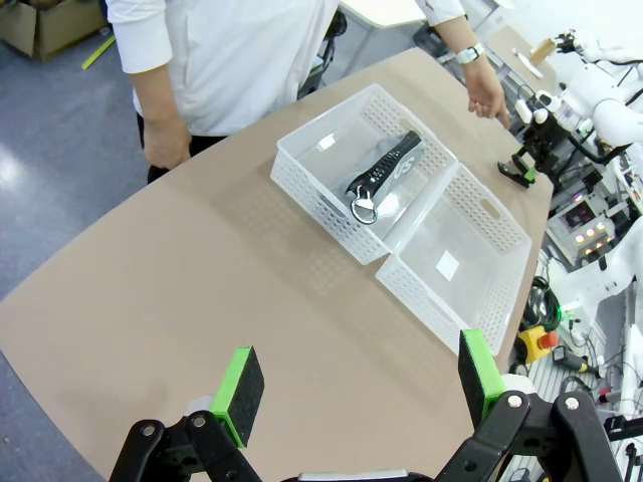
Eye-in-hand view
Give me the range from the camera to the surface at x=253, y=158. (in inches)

20.9 in

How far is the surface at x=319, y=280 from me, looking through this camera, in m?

0.489 m

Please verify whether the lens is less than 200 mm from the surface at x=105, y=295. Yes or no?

no

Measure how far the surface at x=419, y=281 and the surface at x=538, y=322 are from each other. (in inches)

23.2 in

